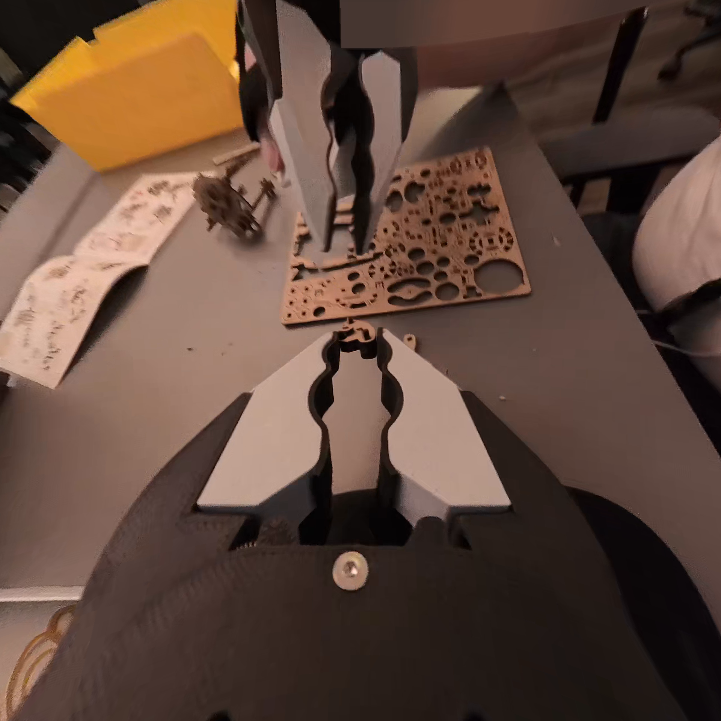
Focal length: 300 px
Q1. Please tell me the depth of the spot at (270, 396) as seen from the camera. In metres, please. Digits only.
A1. 0.093

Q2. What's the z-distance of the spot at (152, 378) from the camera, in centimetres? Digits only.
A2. 25.1

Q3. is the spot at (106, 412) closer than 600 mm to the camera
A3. Yes.

